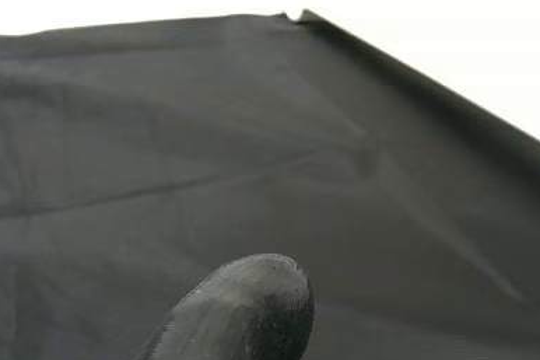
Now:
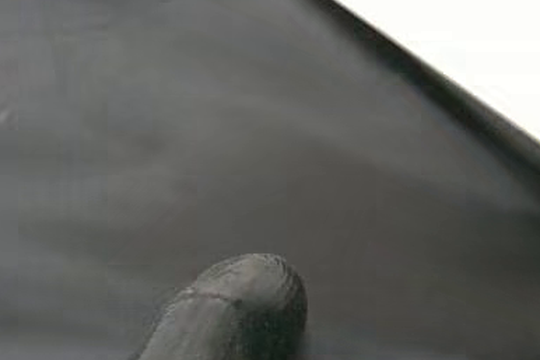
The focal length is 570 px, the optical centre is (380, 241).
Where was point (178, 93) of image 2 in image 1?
hidden
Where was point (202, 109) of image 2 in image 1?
hidden
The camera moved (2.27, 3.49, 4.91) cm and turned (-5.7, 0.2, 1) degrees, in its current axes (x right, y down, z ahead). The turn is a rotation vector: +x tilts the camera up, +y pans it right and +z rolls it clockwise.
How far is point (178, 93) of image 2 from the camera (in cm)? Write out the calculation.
Match in image 1: hidden, so can't triangulate
Depth by eye: about 18.1 cm
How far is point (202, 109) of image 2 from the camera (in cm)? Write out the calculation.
Match in image 1: hidden, so can't triangulate
Depth by eye: about 17.6 cm
